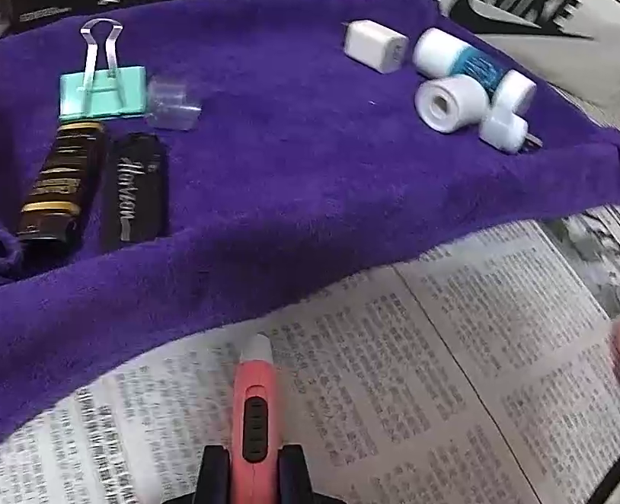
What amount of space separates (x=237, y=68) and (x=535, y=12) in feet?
0.882

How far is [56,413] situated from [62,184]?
9.0cm

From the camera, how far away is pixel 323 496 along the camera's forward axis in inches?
3.53

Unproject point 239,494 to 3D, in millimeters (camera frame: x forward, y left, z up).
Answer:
(98, 16, -57)

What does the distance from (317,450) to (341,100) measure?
194 mm

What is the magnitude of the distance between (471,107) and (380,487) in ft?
0.668

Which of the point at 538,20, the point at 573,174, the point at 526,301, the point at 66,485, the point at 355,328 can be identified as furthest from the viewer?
the point at 538,20

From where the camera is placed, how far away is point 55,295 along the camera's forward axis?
10.6 centimetres

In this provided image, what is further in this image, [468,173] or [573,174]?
[573,174]

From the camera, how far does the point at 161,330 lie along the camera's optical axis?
133mm

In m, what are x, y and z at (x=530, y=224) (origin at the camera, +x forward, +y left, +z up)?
(0.222, -0.113, 0.018)

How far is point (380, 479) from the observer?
0.401 feet

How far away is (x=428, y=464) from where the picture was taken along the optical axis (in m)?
0.128

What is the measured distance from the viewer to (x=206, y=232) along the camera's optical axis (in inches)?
4.97

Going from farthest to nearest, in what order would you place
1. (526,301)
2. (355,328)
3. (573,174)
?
(573,174) → (526,301) → (355,328)

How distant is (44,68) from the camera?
22.0 cm

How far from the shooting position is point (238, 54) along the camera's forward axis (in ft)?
0.912

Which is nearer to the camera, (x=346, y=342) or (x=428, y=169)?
(x=346, y=342)

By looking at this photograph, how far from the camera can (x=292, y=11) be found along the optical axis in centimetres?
29.7

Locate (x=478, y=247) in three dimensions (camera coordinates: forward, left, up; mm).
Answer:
(199, -75, 4)

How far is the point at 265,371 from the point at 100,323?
48mm

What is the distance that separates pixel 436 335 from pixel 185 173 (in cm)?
11.9

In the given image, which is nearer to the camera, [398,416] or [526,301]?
[398,416]
